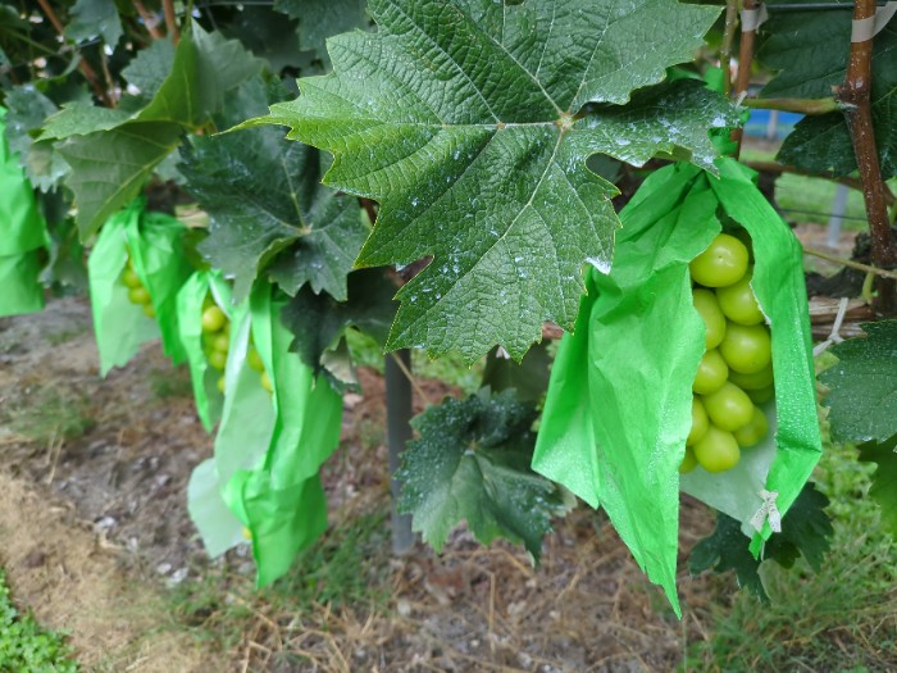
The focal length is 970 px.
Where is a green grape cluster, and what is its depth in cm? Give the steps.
Position in the image: (728, 359)
Edges: (725, 469), (731, 236)
Span in pixels = sqrt((731 - 725)^2 + (469 - 236)^2) = 233 px
Actual span ≈ 15.8 cm
Distance from the camera = focal length * actual span / span in pixels = 970 * 15.8 / 233 = 65.8 cm
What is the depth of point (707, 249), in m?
0.631
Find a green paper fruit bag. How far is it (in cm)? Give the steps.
Position in the image: (660, 367)
Edges: (645, 571), (722, 159)
Span in pixels = sqrt((722 - 645)^2 + (571 - 159)^2) = 419 px
Actual span ≈ 27.6 cm
Distance from the camera = focal length * actual span / span in pixels = 970 * 27.6 / 419 = 63.9 cm
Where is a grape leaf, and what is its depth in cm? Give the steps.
Position in the image: (272, 208)
Edges: (213, 136), (344, 298)
Span in pixels = sqrt((344 - 213)^2 + (298 - 136)^2) = 208 px
Actual span ≈ 18.9 cm
Distance from the camera = focal length * actual span / span in pixels = 970 * 18.9 / 208 = 88.1 cm
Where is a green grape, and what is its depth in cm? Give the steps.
Position in the image: (710, 317)
Edges: (702, 289), (718, 345)
Span in pixels = sqrt((718 - 702)^2 + (345 - 289)^2) = 58 px
Actual span ≈ 3.9 cm
Distance from the camera = focal length * actual span / span in pixels = 970 * 3.9 / 58 = 65.2 cm
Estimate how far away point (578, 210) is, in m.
0.590
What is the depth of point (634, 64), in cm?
59.9
